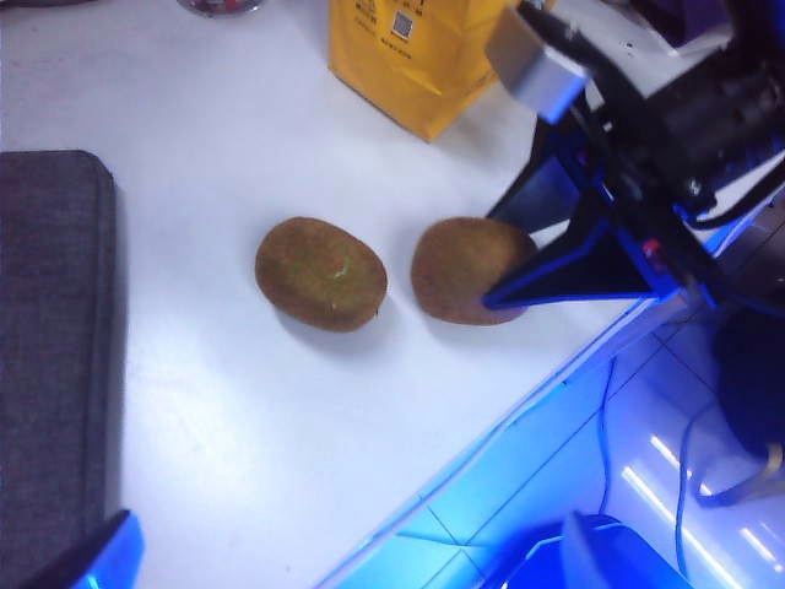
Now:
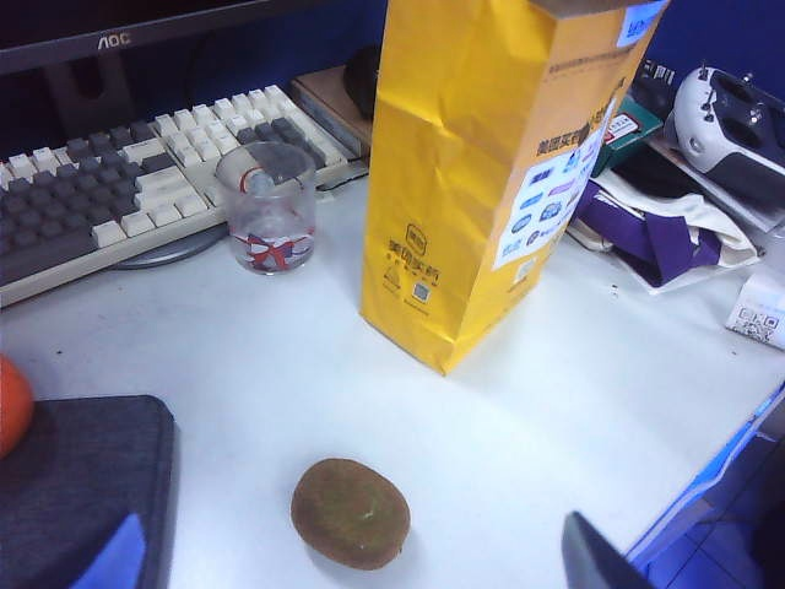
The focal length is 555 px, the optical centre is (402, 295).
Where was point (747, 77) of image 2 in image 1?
out of view
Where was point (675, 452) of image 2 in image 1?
hidden
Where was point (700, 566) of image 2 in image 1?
[662, 361]
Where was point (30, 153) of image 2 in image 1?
out of view
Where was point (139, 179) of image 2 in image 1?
out of view
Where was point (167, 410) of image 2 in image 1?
[103, 167]
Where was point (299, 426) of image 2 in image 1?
[262, 191]
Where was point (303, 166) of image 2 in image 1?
out of view
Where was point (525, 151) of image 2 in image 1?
out of view
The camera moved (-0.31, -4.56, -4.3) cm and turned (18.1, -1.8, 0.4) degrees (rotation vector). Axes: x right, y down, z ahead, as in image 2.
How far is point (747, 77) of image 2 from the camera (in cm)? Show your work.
Match in image 1: out of view, so can't triangulate
Depth by eye ≈ 70.5 cm
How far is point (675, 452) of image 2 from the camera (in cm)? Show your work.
Match in image 1: hidden, so can't triangulate
Depth by eye ≈ 41.3 cm
